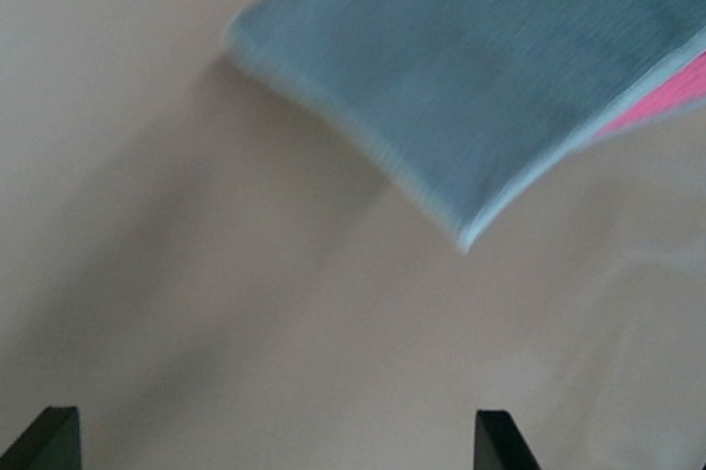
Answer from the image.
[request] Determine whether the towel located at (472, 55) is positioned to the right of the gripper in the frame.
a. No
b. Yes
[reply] b.
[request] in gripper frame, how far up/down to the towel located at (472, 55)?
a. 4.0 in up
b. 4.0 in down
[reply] a.
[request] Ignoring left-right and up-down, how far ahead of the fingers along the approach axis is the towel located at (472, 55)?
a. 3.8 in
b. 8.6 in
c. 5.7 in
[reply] c.
